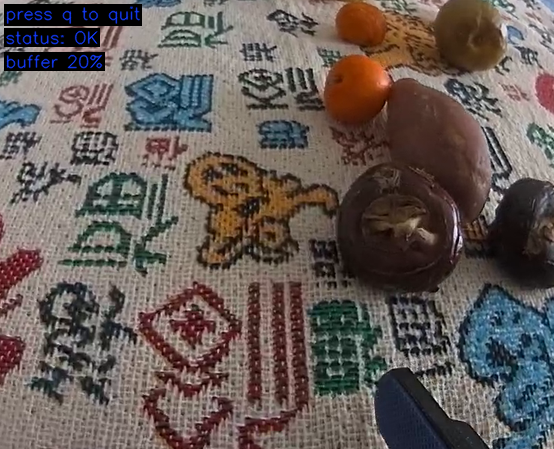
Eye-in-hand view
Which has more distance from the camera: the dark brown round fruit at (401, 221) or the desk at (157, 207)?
Between the desk at (157, 207) and the dark brown round fruit at (401, 221), the more distant from the lens is the desk.
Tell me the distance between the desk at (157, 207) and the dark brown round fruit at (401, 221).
Straight-line distance, the desk at (157, 207) to the dark brown round fruit at (401, 221): 0.088 metres.
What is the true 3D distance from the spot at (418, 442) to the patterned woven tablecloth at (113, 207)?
The Euclidean distance from the spot at (418, 442) to the patterned woven tablecloth at (113, 207) measures 0.133 metres.
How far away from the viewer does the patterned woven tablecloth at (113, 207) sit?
The patterned woven tablecloth at (113, 207) has a depth from the camera of 0.167 metres.
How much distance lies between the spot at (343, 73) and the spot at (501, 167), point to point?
From the spot at (343, 73) to the spot at (501, 167) it is 0.089 metres.
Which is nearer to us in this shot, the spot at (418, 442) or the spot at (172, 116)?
When the spot at (418, 442) and the spot at (172, 116) are compared by distance to the camera, the closer is the spot at (418, 442).
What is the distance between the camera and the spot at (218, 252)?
As far as I can tell, the spot at (218, 252) is 0.158 metres from the camera.
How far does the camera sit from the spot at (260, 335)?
The spot at (260, 335) is at a depth of 0.139 metres.
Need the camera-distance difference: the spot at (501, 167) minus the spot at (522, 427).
Compared with the spot at (522, 427), the spot at (501, 167) is farther from the lens by 0.081 metres.
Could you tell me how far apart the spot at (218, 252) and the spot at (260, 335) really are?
The straight-line distance between the spot at (218, 252) and the spot at (260, 335) is 0.034 metres.
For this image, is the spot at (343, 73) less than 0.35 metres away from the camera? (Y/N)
Y
